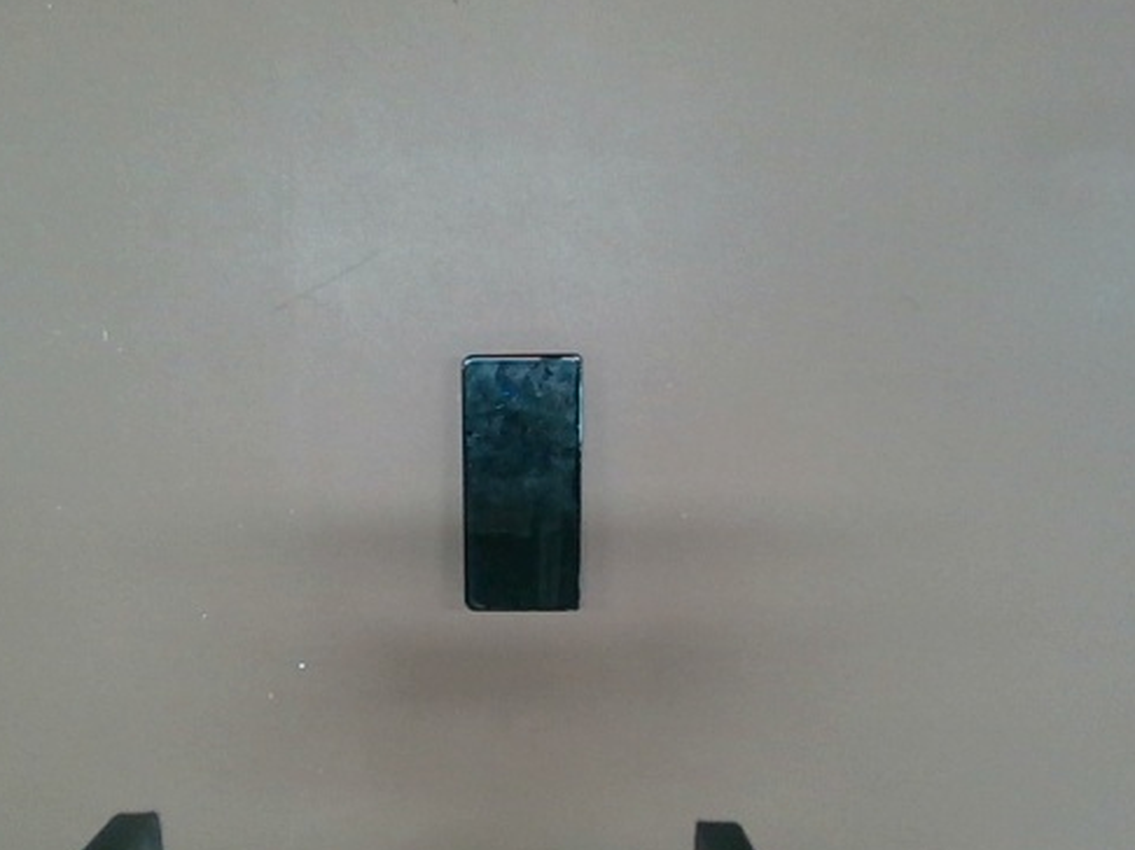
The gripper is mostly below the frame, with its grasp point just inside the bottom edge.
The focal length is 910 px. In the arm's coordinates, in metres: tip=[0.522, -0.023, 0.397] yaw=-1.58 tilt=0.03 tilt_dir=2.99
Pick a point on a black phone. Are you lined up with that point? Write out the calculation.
Black phone: pixel (521, 482)
Spot straight below the gripper: (475, 515)
Error right in the image ≈ 0.028 m
Error up in the image ≈ 0.019 m
Image right, in the arm's axes = (cos(yaw), sin(yaw)) = (cos(-1.58), sin(-1.58)) = (-0.009, -1.000)
Image up, in the arm's axes = (-sin(yaw), cos(yaw)) = (1.000, -0.009)
Move = error right · image right + error up · image up = 0.028 · (-0.009, -1.000) + 0.019 · (1.000, -0.009) = (0.019, -0.028) m
New position = tip + move = (0.522, -0.023) + (0.019, -0.028) = (0.541, -0.051) m
Length of the move = √(0.019² + (-0.028)²) = 0.034 m
Lined up (within 0.02 m)? 0.034 ≥ 0.02, so no
